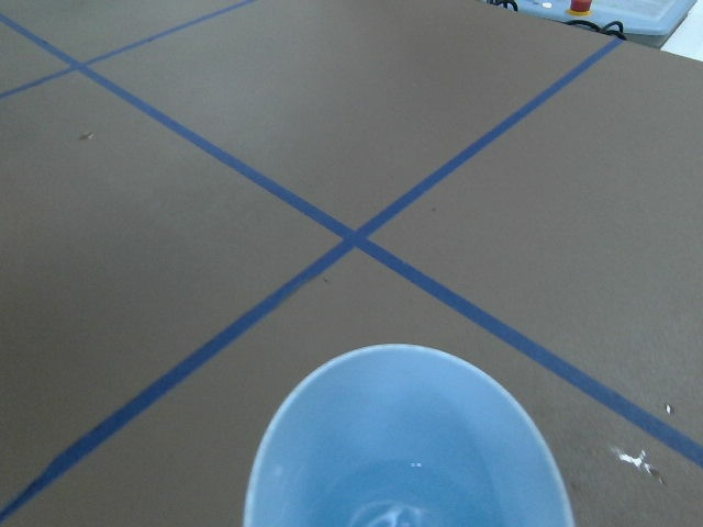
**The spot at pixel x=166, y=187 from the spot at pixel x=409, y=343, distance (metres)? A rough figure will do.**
0.22

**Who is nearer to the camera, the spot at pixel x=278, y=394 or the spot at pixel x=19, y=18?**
spot at pixel x=278, y=394

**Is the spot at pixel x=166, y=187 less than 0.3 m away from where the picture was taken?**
No.

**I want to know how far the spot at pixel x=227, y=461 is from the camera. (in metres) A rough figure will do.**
0.23

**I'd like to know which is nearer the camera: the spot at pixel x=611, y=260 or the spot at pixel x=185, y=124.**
spot at pixel x=611, y=260

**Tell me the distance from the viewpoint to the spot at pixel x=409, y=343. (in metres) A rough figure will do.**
0.27

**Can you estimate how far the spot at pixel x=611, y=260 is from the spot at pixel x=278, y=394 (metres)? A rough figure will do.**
0.21

